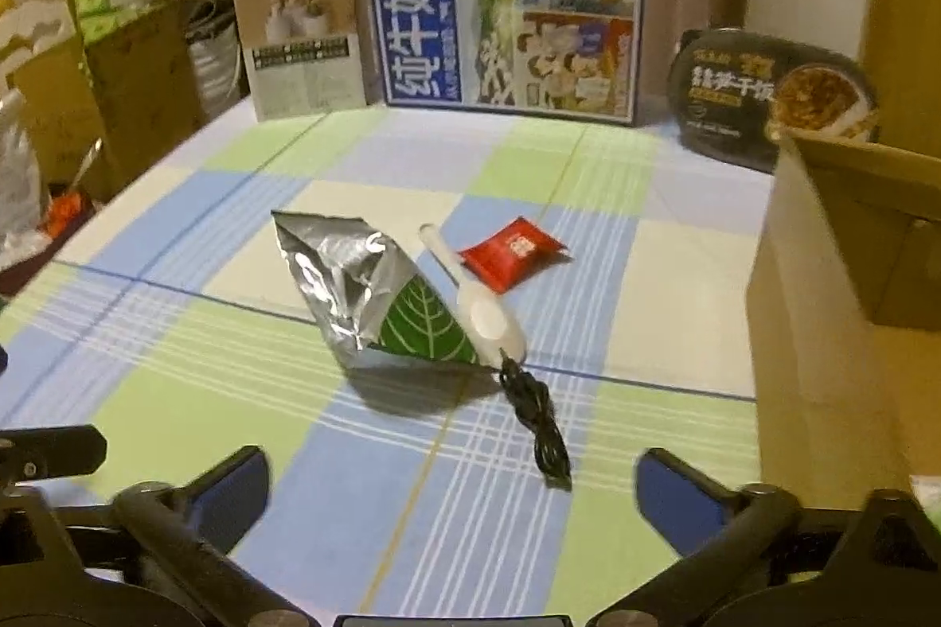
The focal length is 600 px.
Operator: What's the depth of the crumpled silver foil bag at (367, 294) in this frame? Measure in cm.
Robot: It's about 33.6 cm away.
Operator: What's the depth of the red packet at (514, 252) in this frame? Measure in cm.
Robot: It's about 39.3 cm away.
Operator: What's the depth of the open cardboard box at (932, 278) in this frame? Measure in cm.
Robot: It's about 29.8 cm away.
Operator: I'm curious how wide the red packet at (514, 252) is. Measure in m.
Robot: Just about 0.039 m.
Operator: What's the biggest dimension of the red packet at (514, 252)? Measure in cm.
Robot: Maybe 5.8 cm.
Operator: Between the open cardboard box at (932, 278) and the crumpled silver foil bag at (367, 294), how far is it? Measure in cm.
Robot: They're about 36.8 cm apart.
